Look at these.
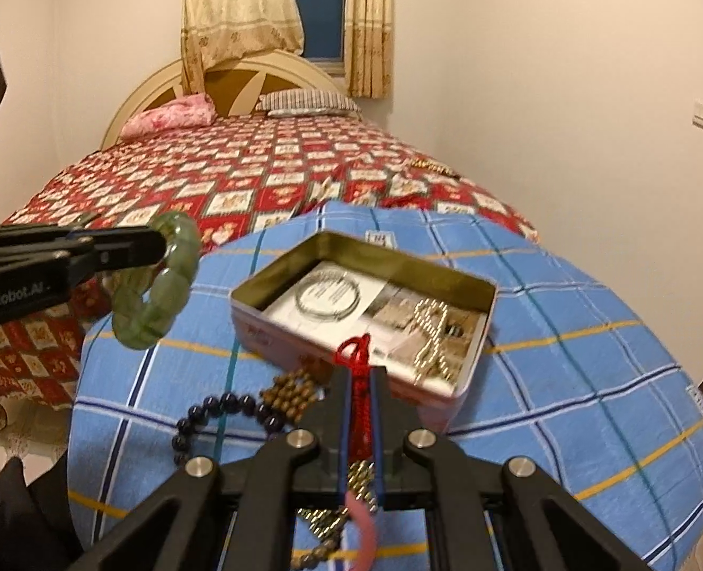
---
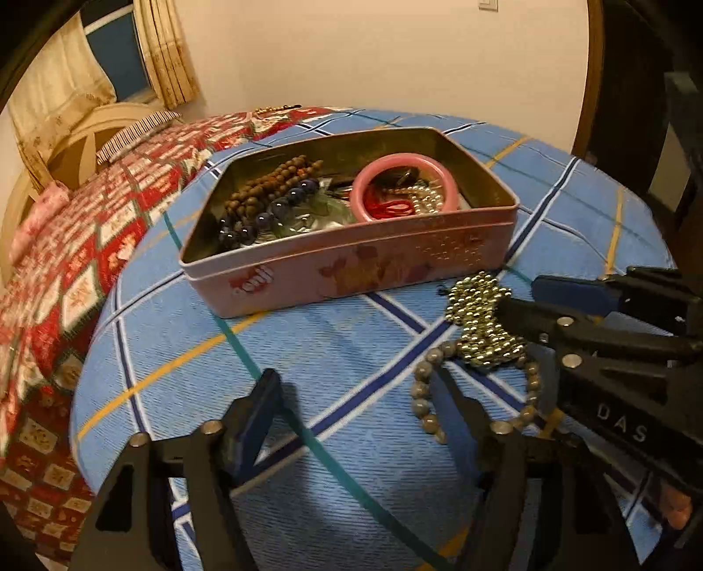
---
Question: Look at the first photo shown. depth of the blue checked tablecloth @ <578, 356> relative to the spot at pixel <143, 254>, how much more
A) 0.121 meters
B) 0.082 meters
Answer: A

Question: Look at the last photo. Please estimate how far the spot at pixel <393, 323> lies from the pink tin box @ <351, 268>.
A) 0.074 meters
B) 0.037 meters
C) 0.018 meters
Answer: B

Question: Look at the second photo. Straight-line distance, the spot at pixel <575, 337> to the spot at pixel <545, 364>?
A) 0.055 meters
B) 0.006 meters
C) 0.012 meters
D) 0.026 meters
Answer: A

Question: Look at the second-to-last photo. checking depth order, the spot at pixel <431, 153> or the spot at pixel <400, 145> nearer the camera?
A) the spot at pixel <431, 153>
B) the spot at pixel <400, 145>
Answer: B

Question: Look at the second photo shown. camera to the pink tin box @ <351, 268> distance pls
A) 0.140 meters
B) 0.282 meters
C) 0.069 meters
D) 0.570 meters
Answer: A

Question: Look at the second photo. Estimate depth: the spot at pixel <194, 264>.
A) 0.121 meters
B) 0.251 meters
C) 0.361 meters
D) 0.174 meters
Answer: A

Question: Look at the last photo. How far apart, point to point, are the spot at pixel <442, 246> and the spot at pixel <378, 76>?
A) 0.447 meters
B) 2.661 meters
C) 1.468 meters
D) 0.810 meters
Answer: C

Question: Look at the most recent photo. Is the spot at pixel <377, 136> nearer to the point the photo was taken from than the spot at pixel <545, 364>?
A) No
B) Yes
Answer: A

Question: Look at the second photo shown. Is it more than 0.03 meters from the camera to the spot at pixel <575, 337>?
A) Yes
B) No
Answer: A

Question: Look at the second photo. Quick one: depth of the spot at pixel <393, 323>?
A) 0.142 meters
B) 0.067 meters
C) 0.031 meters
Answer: A

